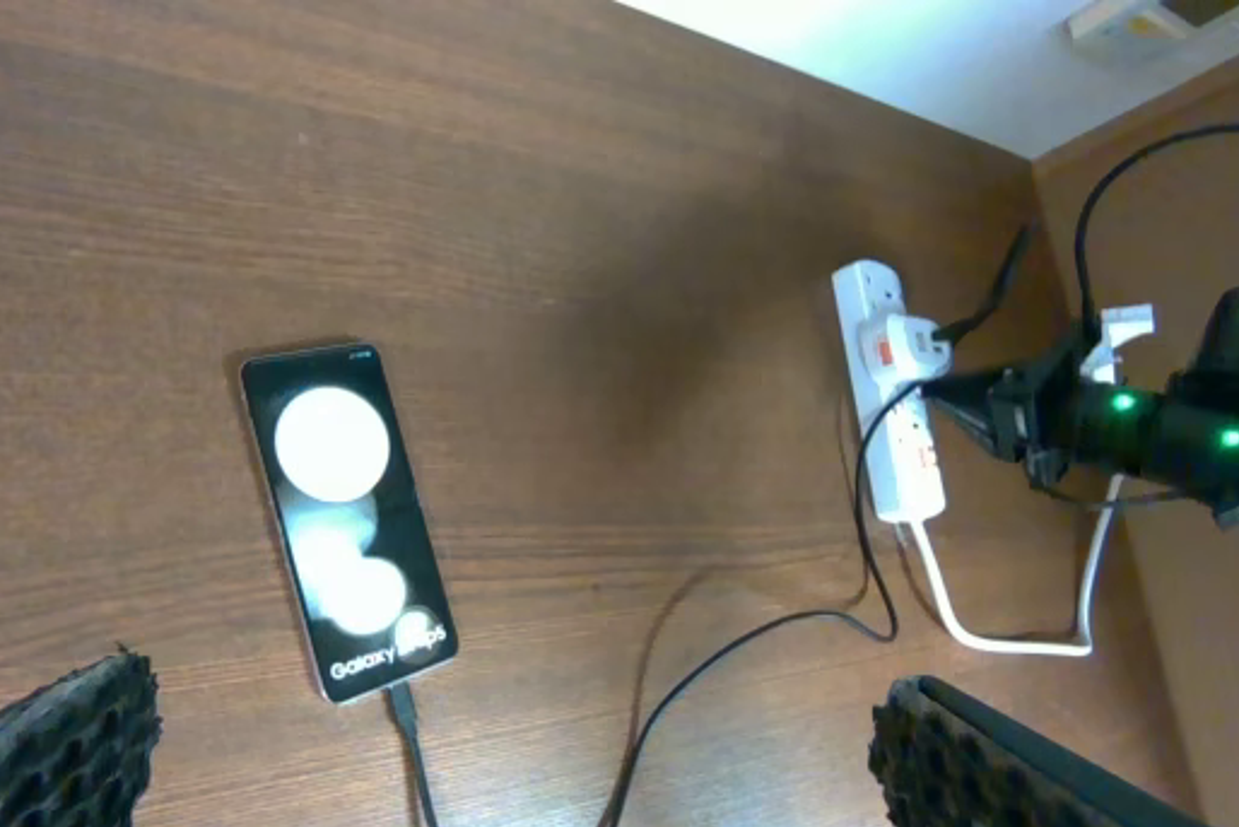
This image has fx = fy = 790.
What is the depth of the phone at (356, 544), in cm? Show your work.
Actual size ≈ 16.5 cm
Edges: (305, 350), (393, 681)
Size in pixels = √((393 - 305)² + (681 - 350)²) = 342 px
Distance from the camera = focal length · actual size / size in pixels = 790 · 16.5 / 342 = 38.1 cm
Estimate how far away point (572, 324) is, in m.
0.486
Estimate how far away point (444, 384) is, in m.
0.429
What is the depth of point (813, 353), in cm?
60.5
